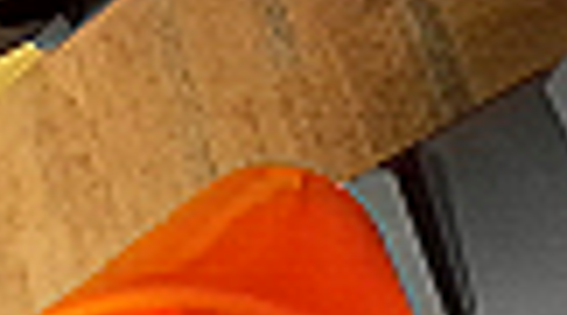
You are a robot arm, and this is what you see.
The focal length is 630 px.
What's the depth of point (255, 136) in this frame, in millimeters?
1251
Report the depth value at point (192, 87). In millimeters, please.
1379
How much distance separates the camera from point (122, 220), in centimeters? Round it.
163
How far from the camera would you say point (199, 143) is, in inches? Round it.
54
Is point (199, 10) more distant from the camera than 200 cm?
no
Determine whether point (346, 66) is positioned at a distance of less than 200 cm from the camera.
yes
